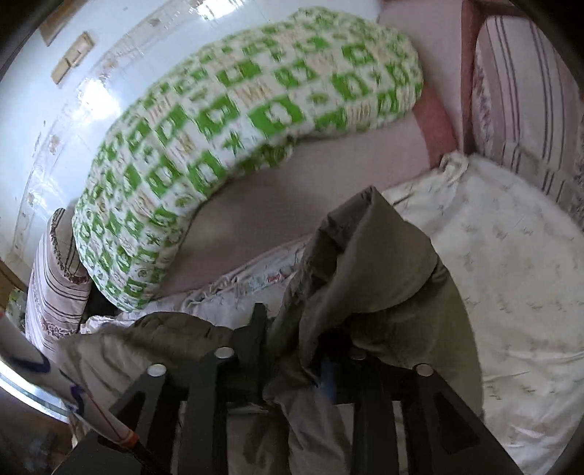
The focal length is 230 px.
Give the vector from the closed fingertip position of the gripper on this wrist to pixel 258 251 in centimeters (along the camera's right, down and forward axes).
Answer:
(-5.1, -3.8, 24.7)

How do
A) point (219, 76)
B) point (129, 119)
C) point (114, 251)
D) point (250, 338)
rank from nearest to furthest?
point (250, 338)
point (219, 76)
point (129, 119)
point (114, 251)

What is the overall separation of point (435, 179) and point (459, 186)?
0.043 metres

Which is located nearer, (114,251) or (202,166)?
(202,166)

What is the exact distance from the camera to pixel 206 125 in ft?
0.658

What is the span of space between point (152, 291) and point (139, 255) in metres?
0.098

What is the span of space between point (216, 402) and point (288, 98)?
0.797ft

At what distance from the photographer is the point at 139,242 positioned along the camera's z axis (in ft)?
0.933

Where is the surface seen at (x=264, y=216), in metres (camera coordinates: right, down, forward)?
(-0.037, -0.055, 0.343)

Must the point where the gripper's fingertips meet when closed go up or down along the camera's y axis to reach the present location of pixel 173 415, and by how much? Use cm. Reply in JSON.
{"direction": "down", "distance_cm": 1.8}

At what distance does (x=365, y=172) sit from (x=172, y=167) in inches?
10.70

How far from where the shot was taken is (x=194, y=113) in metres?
0.198

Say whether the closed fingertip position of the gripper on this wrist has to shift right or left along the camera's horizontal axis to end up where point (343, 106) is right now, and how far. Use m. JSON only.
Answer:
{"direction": "right", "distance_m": 0.059}

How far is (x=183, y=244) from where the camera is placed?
1.127 ft

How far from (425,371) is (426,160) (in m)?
0.369

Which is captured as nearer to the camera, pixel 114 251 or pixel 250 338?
pixel 250 338

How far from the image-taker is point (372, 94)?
20.5cm

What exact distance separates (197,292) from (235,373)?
354mm

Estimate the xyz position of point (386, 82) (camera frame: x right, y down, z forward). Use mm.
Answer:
(124, -215, 204)

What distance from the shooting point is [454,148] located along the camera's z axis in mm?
302

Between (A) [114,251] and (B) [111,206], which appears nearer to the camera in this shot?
(B) [111,206]

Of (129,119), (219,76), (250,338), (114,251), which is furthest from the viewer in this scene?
(114,251)

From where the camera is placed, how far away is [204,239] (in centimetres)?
34.6

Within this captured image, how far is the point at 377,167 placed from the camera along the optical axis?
31.3cm

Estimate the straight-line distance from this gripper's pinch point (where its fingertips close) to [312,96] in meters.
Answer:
0.209

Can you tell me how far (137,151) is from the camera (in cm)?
22.2

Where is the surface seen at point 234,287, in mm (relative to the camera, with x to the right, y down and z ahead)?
(-89, 57, 364)
